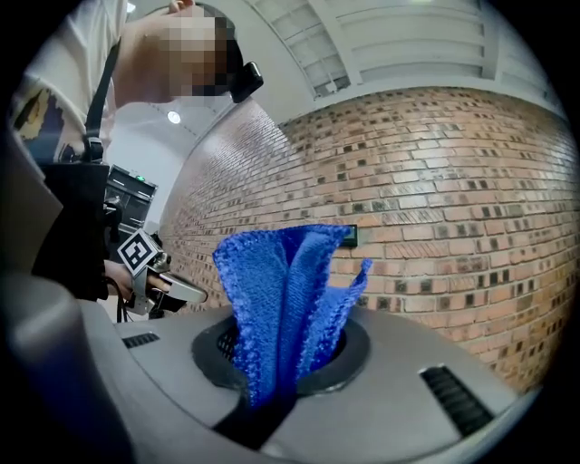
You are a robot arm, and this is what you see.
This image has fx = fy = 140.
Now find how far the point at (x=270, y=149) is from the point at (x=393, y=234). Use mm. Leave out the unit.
1094

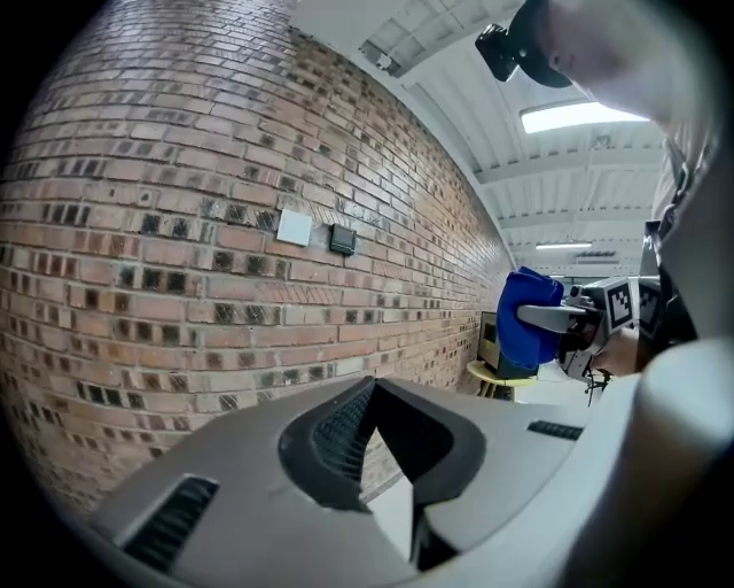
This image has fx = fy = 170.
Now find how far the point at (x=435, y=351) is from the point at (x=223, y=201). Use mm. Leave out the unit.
1191

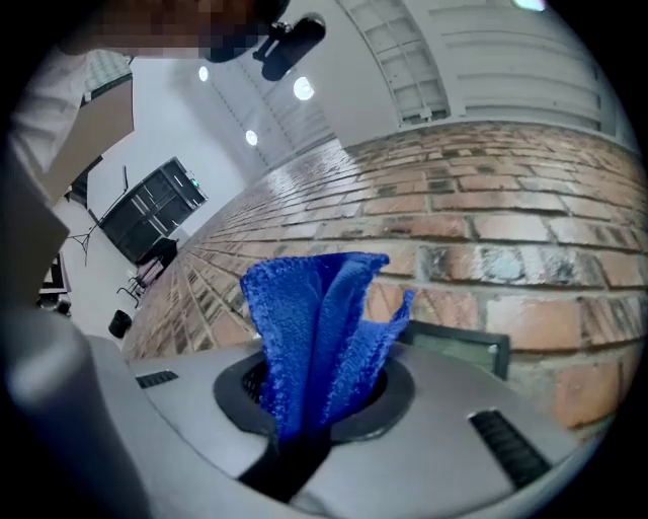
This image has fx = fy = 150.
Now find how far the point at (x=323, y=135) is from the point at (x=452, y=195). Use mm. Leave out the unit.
4551

